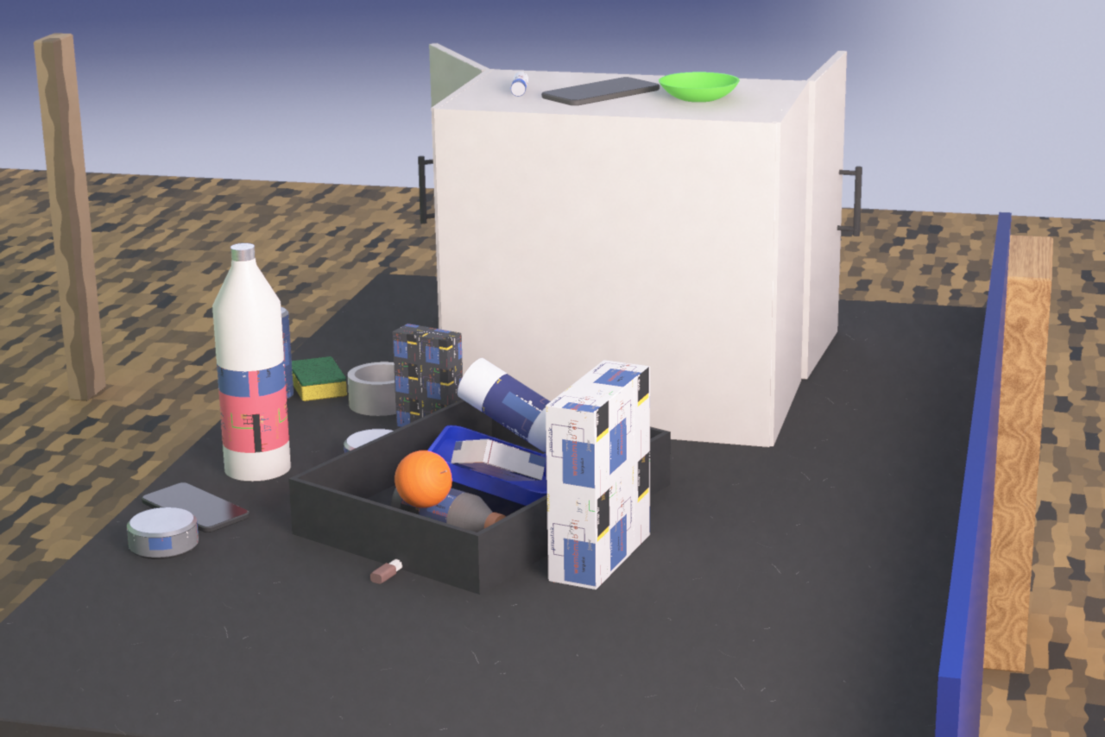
Any idea how far the plug at (385, 571) is from the box at (425, 370)?
1: 0.68m
2: 0.44m
Answer: 2
the depth at the plug at (385, 571)?
1: 7.11m
2: 2.42m
3: 1.41m
4: 4.14m
Answer: 2
How far from the camera would you say the box at (425, 370) is?
1: 4.37m
2: 2.78m
3: 1.77m
Answer: 2
How much distance separates the camera from the battery at (519, 84)?
1: 4.58m
2: 7.43m
3: 2.82m
Answer: 3
What's the depth of pixel (722, 258) in this frame?
1: 20.47m
2: 5.34m
3: 10.46m
4: 2.73m
Answer: 4
distance the battery at (519, 84) and pixel (519, 444)
1: 0.93m
2: 0.50m
3: 1.74m
Answer: 2
